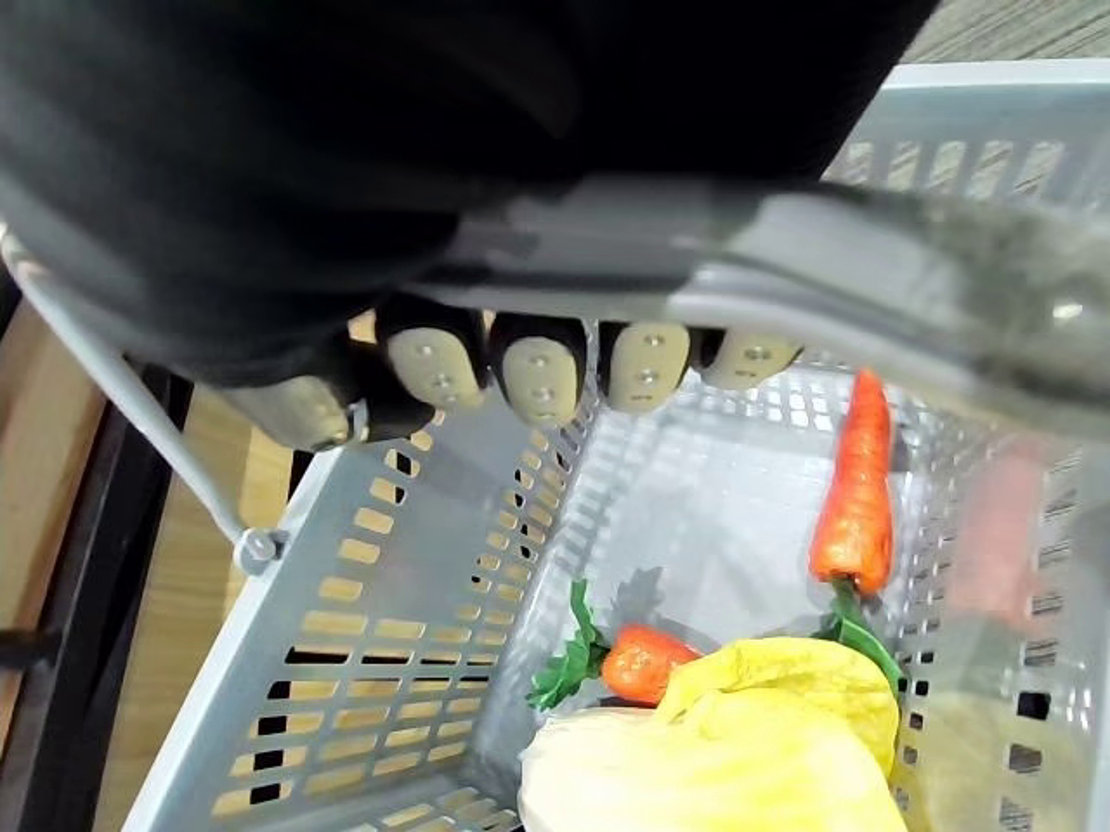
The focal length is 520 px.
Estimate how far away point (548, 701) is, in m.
0.31
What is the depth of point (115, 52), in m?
0.04
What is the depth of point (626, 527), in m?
0.35
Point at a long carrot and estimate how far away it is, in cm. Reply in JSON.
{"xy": [854, 494], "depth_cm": 29.7}
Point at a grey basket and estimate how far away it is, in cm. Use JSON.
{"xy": [373, 685], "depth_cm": 24.3}
